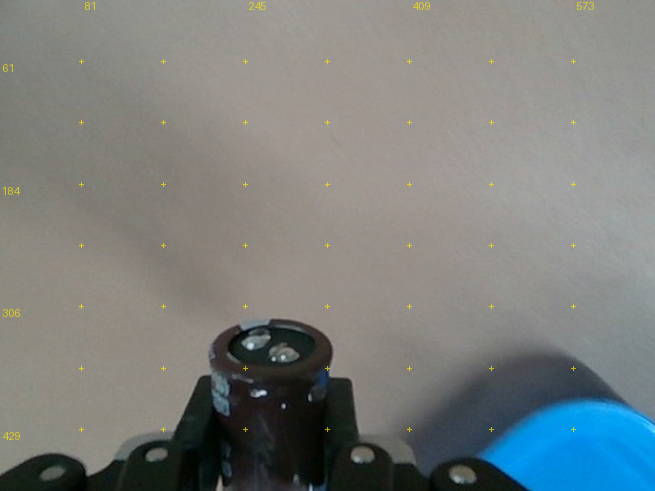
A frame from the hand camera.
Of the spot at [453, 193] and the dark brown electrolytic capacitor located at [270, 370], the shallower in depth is the dark brown electrolytic capacitor located at [270, 370].
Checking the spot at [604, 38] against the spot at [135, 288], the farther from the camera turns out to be the spot at [135, 288].
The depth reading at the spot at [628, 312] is 0.252 m.
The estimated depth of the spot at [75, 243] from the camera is 0.261 m.
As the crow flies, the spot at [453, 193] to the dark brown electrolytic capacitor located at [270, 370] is 0.137 m.
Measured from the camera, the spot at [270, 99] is 0.237 m away.
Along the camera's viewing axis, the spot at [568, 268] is 0.248 m out.
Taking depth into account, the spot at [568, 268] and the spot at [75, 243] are 0.218 m apart.
